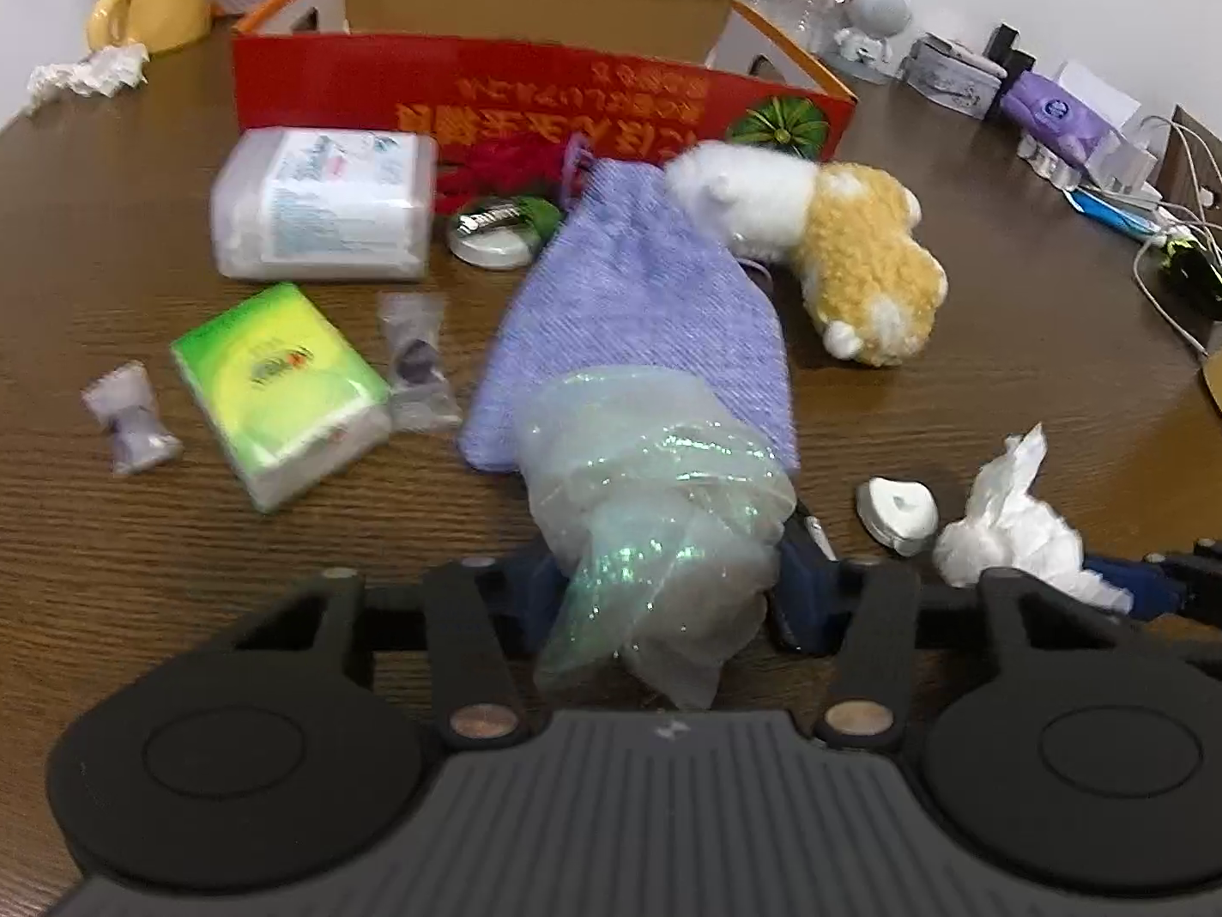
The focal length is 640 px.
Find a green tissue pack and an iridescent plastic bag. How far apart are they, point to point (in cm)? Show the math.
Green tissue pack: pixel (293, 403), depth ≈ 15.6 cm
Iridescent plastic bag: pixel (660, 500), depth ≈ 12.5 cm
Offset in the image plane ≈ 10.5 cm
Depth offset = 15.6 − 12.5 = 3.1 cm
Straight-line distance = √(offset in the image plane² + depth offset²) = √(10.5² + 3.1²) = 10.9 cm
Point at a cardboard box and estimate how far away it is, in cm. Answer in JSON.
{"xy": [464, 54], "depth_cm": 25.7}
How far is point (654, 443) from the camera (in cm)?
13.1
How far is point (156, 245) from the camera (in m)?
0.209
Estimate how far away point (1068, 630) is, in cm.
7.7
